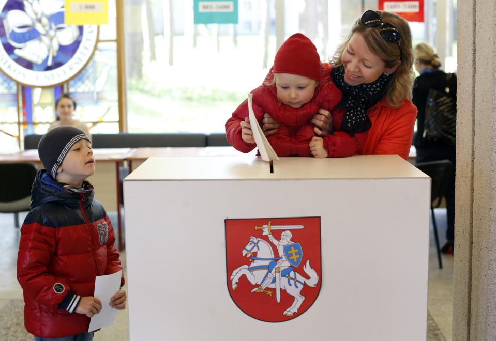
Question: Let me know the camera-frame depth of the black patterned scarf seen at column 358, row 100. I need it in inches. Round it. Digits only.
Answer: 94

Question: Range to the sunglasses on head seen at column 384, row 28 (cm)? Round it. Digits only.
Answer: 233

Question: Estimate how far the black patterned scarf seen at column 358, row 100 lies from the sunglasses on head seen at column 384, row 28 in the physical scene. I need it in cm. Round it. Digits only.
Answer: 21

